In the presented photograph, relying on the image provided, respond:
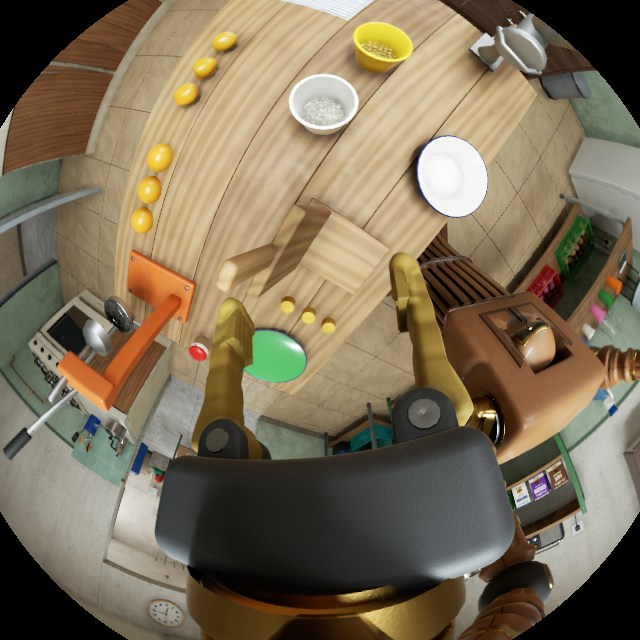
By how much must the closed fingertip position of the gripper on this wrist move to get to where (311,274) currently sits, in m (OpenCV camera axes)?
(-0.017, -0.091, 0.386)

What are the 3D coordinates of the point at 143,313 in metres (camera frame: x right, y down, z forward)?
(-0.589, -0.022, 0.589)

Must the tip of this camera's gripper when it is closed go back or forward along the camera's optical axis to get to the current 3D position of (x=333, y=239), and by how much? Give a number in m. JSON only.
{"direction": "forward", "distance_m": 0.314}

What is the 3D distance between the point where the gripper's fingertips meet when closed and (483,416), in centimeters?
37.9

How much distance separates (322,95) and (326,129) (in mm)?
126

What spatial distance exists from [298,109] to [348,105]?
8.9cm

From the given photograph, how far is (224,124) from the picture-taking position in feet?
1.019

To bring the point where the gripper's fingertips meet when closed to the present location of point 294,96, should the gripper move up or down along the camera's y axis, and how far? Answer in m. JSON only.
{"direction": "up", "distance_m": 0.341}

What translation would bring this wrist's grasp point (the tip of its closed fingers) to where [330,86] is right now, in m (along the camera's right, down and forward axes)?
(0.020, -0.383, 0.100)

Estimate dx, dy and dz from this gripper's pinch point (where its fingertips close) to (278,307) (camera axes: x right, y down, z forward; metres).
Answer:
(-0.105, -0.017, 0.440)

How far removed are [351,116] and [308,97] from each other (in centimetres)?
11.8

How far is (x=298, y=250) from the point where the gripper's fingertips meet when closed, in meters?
0.235

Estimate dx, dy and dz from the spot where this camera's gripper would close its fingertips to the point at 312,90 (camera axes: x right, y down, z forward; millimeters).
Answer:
(-11, -387, 112)

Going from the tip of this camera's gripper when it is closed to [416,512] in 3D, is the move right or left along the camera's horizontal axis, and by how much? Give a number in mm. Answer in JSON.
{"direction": "right", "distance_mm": 19}

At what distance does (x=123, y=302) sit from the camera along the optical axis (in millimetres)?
371

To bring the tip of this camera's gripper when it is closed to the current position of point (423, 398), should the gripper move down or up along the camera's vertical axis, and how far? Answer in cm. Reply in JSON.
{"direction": "down", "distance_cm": 3.7}

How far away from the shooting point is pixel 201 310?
0.582 meters

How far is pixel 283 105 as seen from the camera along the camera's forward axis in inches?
11.65

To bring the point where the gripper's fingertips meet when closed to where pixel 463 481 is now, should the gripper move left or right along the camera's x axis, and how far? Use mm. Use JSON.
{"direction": "right", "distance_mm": 29}

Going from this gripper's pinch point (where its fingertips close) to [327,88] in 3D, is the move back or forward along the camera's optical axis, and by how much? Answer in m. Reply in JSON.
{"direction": "forward", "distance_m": 0.108}
